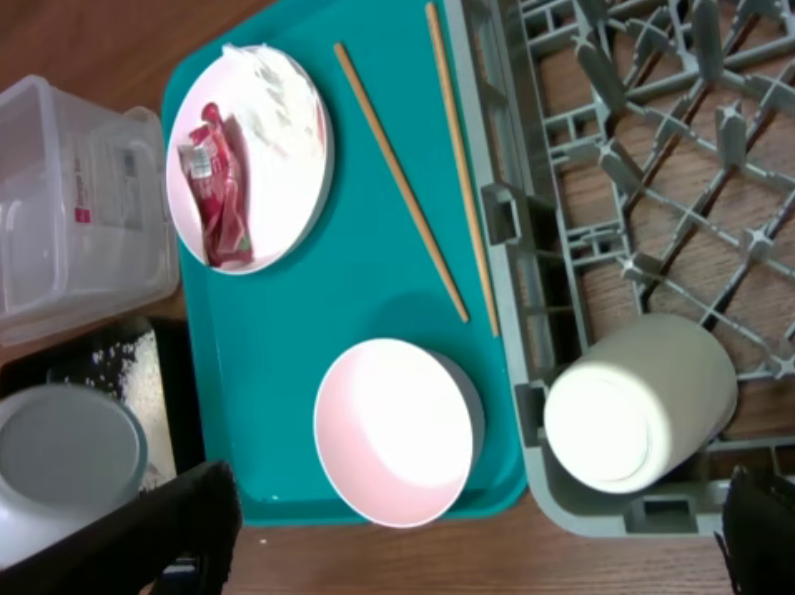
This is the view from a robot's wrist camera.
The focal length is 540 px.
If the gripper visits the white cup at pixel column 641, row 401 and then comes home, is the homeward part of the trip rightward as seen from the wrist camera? no
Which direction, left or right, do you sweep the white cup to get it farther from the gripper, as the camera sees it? right
